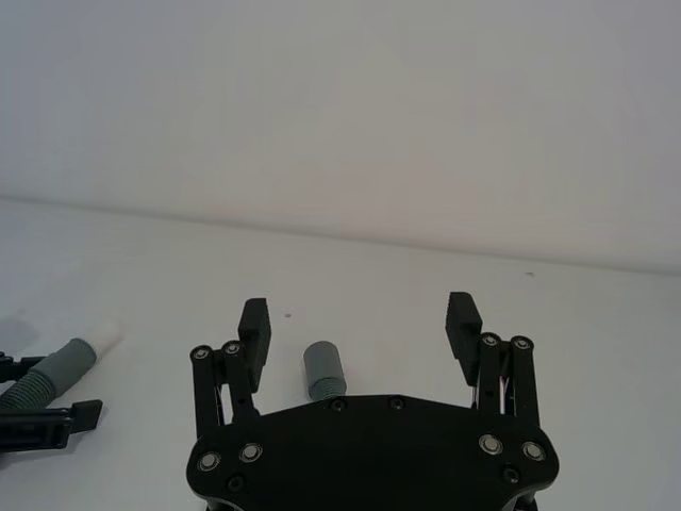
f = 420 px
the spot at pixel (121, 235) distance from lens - 484 millimetres
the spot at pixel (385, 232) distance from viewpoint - 489 millimetres
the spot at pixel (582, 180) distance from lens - 414 millimetres
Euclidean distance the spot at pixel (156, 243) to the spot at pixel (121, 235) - 51 millimetres
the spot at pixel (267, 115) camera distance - 441 millimetres
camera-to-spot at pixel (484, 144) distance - 412 millimetres
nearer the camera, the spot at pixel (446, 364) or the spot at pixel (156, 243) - the spot at pixel (446, 364)
